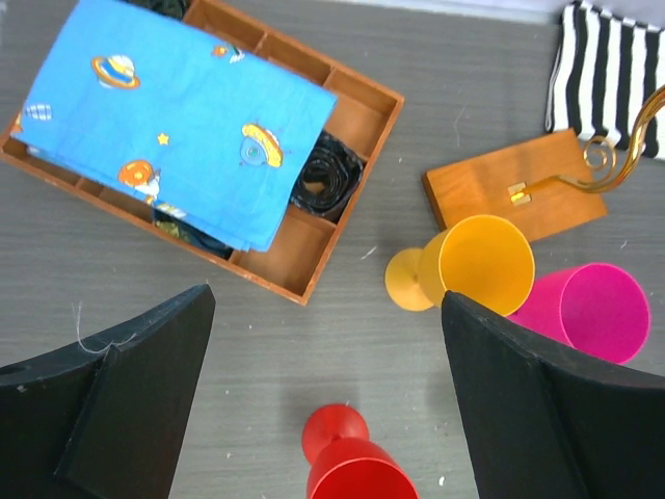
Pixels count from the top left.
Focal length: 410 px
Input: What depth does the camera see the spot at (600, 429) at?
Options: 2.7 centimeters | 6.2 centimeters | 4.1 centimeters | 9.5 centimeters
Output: 6.2 centimeters
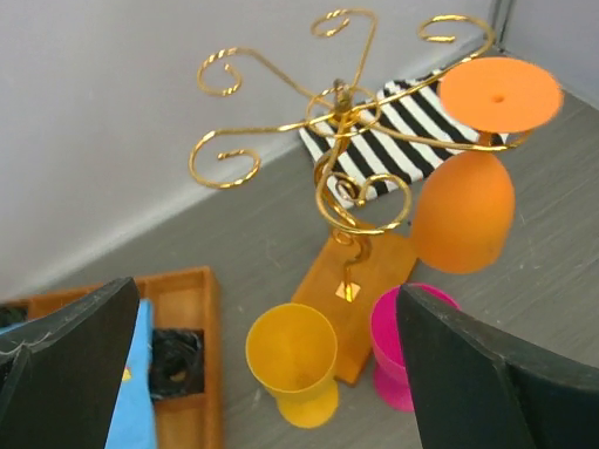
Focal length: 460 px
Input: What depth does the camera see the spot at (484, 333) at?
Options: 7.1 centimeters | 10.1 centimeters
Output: 10.1 centimeters
